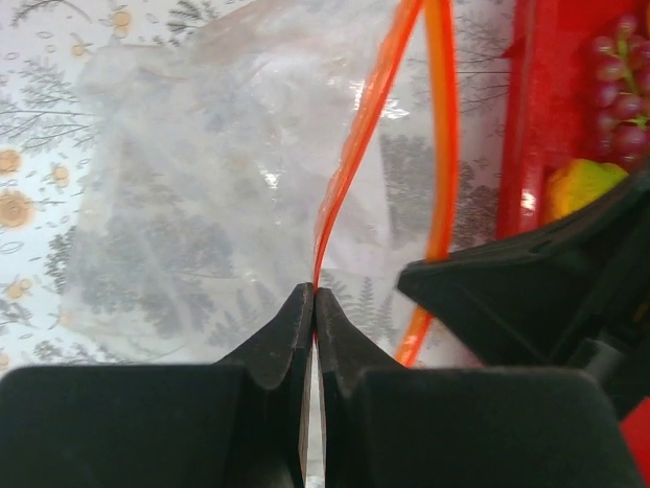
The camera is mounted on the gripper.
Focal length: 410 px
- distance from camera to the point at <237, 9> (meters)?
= 0.313
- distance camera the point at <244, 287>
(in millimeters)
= 330
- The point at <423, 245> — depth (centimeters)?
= 32.8
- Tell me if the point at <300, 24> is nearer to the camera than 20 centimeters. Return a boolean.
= False
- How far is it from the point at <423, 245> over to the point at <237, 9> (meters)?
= 0.233
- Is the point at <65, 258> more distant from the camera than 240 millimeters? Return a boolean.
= True
